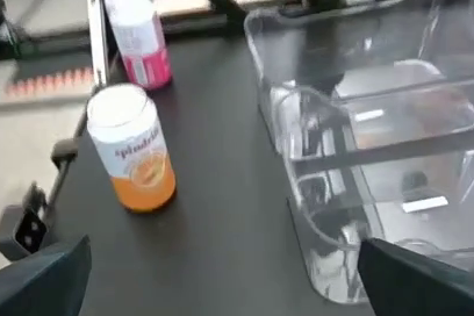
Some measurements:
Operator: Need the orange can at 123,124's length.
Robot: ~5.2 inches
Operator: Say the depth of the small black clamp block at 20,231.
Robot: ~14.6 inches
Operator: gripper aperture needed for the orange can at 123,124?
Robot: ~2.4 inches
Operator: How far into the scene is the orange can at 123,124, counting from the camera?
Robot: ~12.9 inches
